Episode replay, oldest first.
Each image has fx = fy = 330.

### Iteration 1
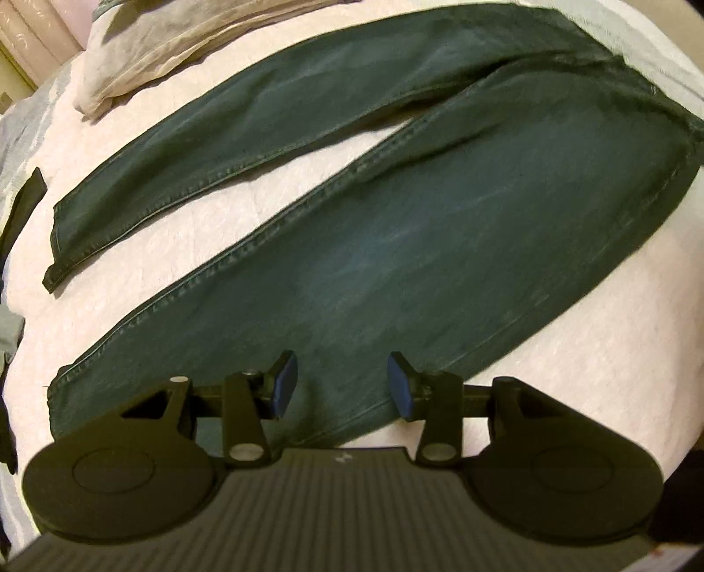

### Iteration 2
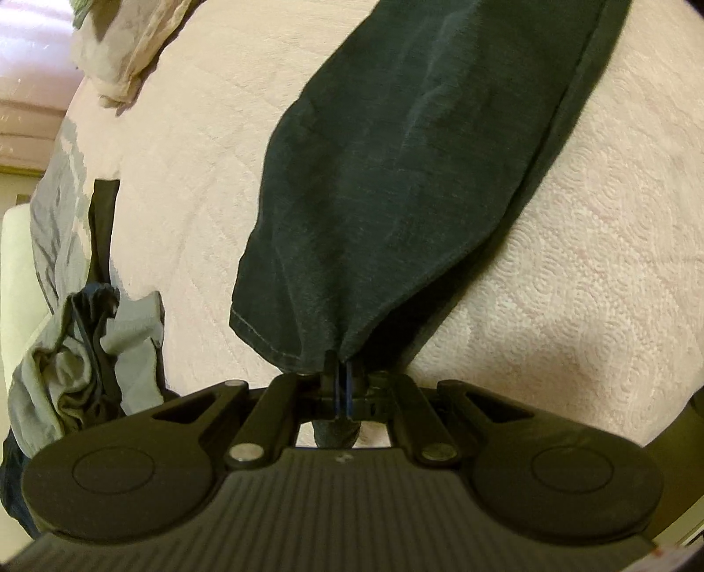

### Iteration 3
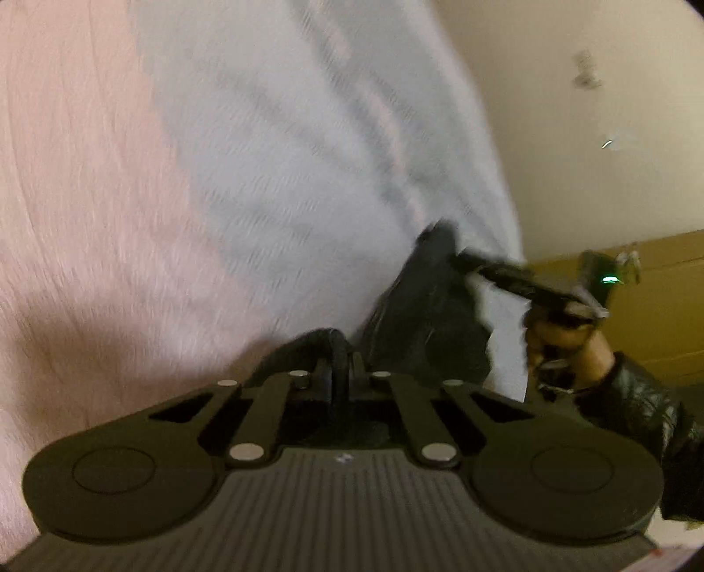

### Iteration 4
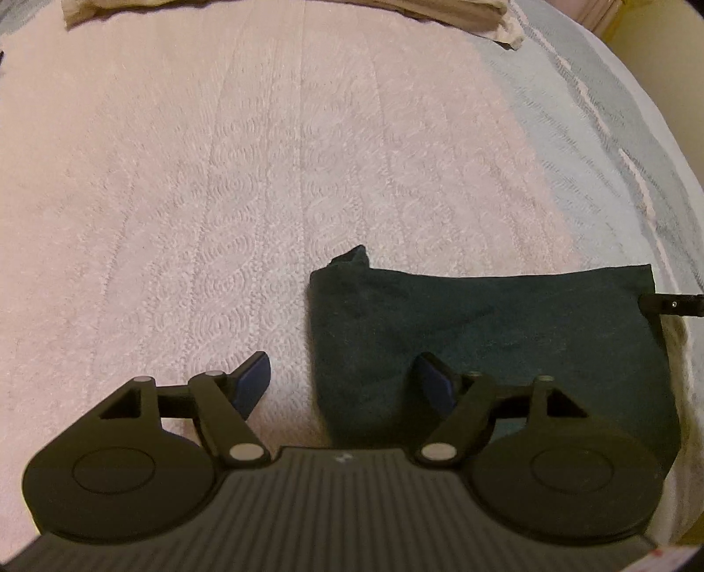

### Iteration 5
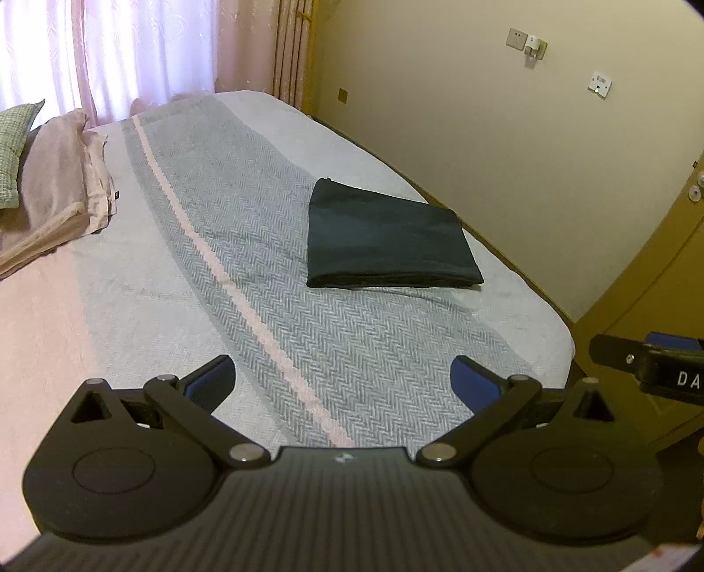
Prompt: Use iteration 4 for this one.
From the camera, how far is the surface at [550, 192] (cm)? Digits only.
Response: 24.2

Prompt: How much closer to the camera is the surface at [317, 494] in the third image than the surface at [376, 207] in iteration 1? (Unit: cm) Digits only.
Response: 22.1

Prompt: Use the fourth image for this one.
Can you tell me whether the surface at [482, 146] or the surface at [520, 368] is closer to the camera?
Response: surface at [520, 368]

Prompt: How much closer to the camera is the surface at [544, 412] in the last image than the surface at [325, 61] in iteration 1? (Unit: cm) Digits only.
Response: 28.2

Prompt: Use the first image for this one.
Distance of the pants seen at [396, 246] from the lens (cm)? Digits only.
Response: 26.0

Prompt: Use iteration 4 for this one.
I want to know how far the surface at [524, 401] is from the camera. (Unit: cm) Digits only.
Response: 8.6

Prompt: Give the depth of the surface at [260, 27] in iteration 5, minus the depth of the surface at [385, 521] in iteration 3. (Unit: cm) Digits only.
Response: 128.4

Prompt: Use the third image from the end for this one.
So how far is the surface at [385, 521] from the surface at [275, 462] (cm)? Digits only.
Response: 2.8

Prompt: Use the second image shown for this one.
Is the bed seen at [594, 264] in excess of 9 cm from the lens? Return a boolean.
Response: true

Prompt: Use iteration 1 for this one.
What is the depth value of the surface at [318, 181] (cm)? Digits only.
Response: 30.4

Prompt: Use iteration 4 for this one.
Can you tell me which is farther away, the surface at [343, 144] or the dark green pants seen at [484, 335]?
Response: surface at [343, 144]

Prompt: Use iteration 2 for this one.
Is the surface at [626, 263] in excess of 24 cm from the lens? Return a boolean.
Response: false

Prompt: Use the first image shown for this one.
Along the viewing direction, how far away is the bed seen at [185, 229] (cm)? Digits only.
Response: 30.4

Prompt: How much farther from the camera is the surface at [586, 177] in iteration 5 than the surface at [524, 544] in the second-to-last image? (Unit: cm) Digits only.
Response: 112.1

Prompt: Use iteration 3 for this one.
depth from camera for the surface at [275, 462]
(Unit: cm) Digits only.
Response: 6.4

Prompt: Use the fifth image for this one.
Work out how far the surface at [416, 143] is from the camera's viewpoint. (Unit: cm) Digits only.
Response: 175.0

